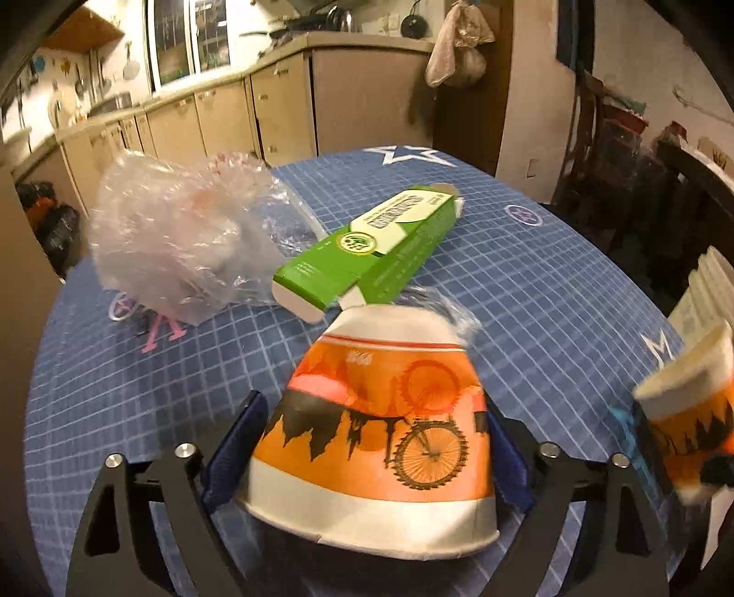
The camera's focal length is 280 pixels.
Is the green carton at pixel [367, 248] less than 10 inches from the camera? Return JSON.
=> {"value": true}
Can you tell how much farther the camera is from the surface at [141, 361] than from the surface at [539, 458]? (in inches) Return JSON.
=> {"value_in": 2.8}
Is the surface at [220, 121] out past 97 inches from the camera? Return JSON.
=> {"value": false}
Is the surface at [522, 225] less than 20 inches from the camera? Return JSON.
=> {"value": true}
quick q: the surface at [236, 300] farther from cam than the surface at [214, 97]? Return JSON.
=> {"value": false}
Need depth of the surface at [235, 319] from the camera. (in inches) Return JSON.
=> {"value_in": 6.2}
